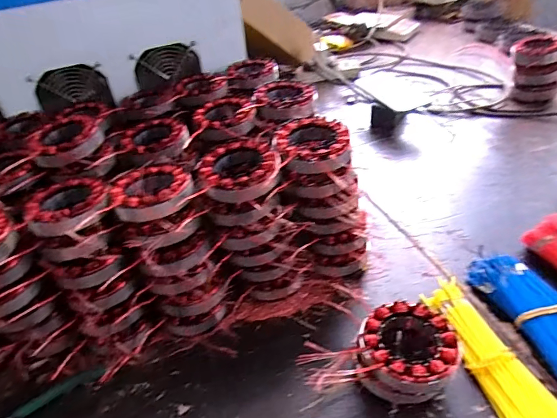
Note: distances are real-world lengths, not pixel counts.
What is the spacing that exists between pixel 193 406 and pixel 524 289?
0.382 meters

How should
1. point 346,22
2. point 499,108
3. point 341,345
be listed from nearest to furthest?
point 341,345
point 499,108
point 346,22

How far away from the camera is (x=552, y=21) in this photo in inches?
71.52

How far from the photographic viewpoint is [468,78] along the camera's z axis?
108.5 cm

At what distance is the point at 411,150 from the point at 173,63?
497 millimetres

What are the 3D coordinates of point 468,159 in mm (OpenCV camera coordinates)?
(349, -92, 770)

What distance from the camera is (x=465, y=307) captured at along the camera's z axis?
1.516ft

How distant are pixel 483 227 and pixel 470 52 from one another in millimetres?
737

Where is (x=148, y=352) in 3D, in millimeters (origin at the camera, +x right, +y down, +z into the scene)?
(-157, 173, 475)

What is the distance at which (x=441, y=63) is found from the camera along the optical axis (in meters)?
1.140

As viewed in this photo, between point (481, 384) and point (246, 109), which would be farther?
point (246, 109)

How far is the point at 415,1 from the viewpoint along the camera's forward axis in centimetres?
144.5

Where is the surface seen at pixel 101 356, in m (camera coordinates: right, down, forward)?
(-0.216, 0.181, 0.478)

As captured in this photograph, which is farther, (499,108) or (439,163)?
(499,108)

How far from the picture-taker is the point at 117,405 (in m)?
0.423

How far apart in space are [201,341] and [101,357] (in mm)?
138

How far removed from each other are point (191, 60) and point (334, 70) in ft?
1.520

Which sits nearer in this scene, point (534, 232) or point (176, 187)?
point (176, 187)

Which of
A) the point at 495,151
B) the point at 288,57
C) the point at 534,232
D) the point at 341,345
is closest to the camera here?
the point at 341,345

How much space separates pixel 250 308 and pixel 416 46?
1.061 metres

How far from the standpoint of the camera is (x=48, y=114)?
2.046ft

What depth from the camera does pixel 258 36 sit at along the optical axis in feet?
3.466

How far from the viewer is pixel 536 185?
0.666 meters
